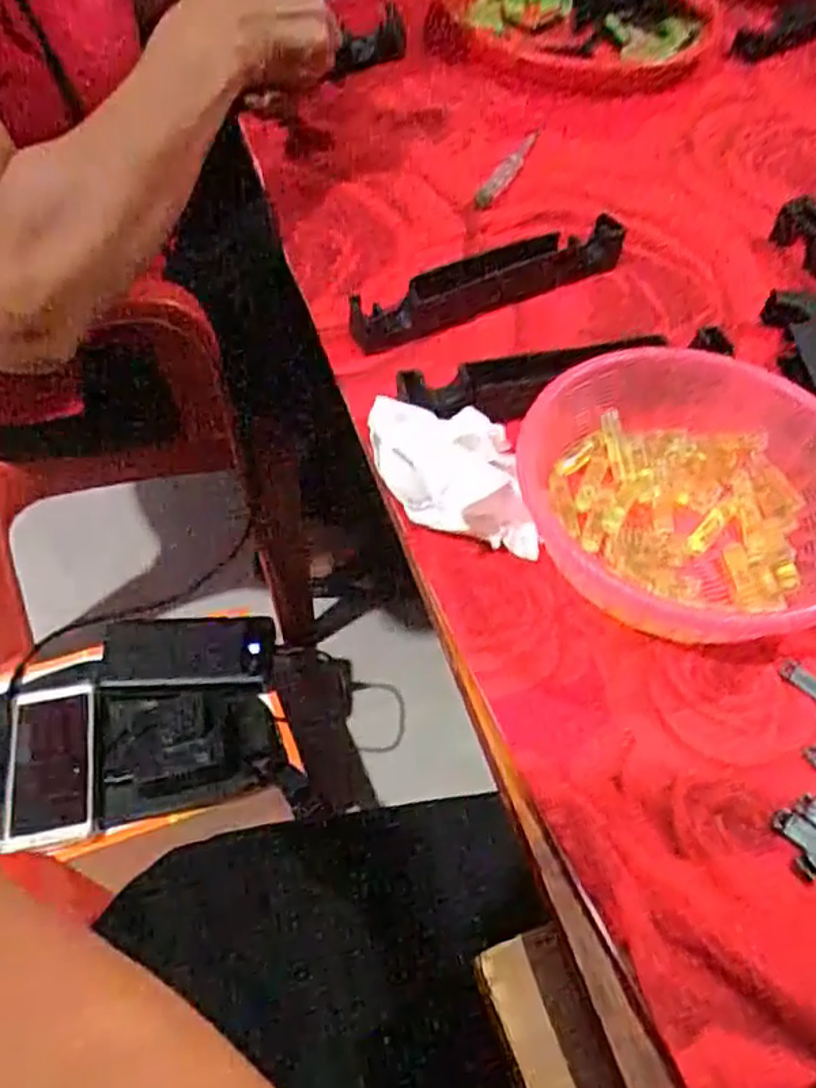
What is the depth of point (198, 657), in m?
0.751
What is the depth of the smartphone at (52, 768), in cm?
70.5
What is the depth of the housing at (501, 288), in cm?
52.1
